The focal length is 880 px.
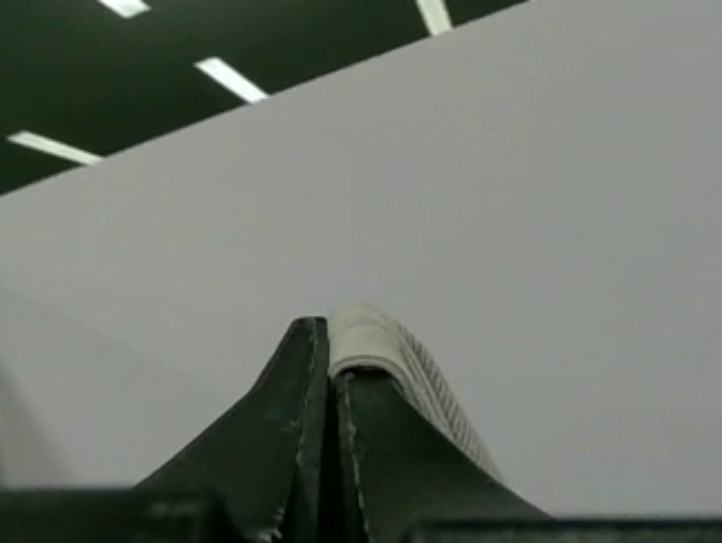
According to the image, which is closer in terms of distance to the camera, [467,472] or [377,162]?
[467,472]

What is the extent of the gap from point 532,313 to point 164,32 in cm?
293.5

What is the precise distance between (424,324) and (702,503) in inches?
8.74

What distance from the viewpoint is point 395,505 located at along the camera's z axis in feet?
0.248

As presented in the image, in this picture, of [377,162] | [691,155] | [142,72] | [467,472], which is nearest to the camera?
[467,472]

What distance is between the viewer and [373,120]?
66.0cm

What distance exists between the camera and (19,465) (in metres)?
0.726

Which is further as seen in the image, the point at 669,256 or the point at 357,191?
the point at 357,191

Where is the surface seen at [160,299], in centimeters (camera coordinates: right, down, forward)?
(-16.1, 2.2, 69.8)

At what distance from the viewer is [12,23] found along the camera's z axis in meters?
2.935

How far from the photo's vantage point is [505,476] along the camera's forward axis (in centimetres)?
63.2

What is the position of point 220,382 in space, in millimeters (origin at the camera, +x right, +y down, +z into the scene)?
(-110, 86, 686)

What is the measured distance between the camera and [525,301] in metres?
0.632

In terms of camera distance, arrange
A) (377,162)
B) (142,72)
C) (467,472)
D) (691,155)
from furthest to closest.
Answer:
(142,72) → (377,162) → (691,155) → (467,472)

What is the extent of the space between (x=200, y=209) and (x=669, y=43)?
36.9 centimetres

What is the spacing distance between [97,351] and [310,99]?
0.880ft

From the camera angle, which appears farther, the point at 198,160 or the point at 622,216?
the point at 198,160

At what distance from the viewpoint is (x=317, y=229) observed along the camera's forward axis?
66.8 cm

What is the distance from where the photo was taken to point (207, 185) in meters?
0.689

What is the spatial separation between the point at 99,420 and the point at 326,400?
0.646m

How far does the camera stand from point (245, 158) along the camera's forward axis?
0.683 meters

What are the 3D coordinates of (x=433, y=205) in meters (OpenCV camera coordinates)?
(0.053, -0.049, 0.648)

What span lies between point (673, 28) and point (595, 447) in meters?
0.298
